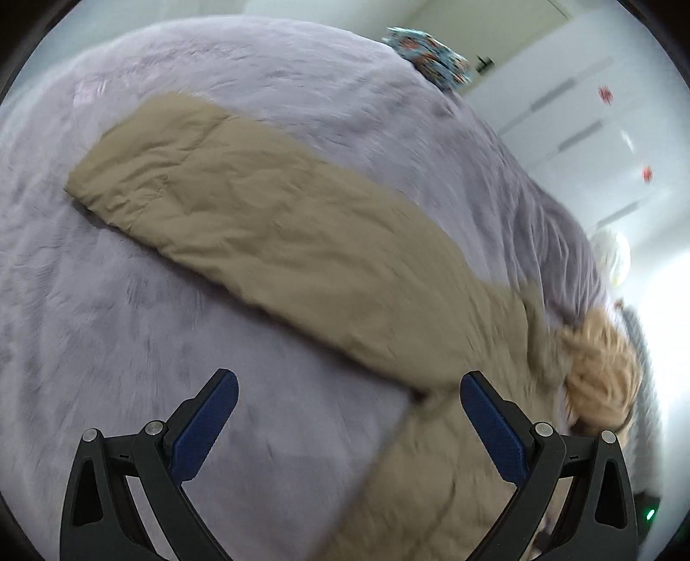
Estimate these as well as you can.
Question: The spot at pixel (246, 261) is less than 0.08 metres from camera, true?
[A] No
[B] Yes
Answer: [A]

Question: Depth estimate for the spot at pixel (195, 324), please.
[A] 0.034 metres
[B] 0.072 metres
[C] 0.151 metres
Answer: [C]

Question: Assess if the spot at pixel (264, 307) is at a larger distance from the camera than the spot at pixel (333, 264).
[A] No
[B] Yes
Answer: [A]

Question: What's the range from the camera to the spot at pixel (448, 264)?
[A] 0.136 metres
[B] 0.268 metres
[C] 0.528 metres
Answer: [B]

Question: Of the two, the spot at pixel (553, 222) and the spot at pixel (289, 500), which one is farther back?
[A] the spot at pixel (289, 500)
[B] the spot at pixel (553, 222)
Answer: [B]

